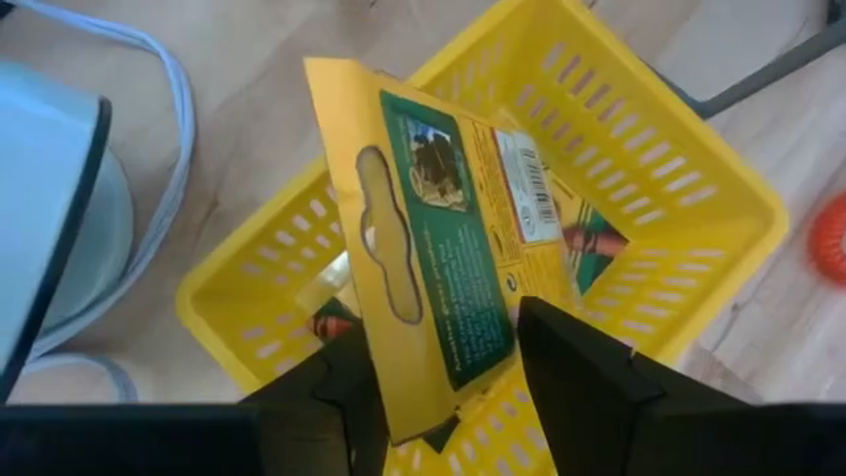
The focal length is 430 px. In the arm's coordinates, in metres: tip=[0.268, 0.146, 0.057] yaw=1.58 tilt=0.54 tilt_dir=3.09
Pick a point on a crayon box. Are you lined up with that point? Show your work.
Crayon box: pixel (443, 238)
Where the gripper would land: (465, 316)
Offset right in the picture ≈ -0.007 m
Offset up in the picture ≈ 0.015 m
Picture right, in the arm's axes = (cos(yaw), sin(yaw)) = (cos(1.58), sin(1.58)) = (-0.009, 1.000)
Picture up, in the arm's axes = (-sin(yaw), cos(yaw)) = (-1.000, -0.009)
Move = offset right * picture right + offset up * picture up = -0.007 * (-0.009, 1.000) + 0.015 * (-1.000, -0.009) = (-0.015, -0.007) m
New position = tip + move = (0.268, 0.146) + (-0.015, -0.007) = (0.253, 0.139) m
Length of the move = sqrt((-0.015)^2 + (-0.007)^2) = 0.017 m
Lined up (within 0.02 m)? 0.017 < 0.02, so yes
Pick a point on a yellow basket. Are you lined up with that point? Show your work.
Yellow basket: pixel (688, 158)
Where the gripper would land: (465, 316)
Offset right in the picture ≈ 0.076 m
Offset up in the picture ≈ 0.050 m
Picture right, in the arm's axes = (cos(yaw), sin(yaw)) = (cos(1.58), sin(1.58)) = (-0.009, 1.000)
Picture up, in the arm's axes = (-sin(yaw), cos(yaw)) = (-1.000, -0.009)
Move = offset right * picture right + offset up * picture up = 0.076 * (-0.009, 1.000) + 0.050 * (-1.000, -0.009) = (-0.051, 0.076) m
New position = tip + move = (0.268, 0.146) + (-0.051, 0.076) = (0.217, 0.222) m
Length of the move = sqrt((-0.051)^2 + 0.076^2) = 0.092 m
Lined up (within 0.02 m)? 0.092 >= 0.02, so no
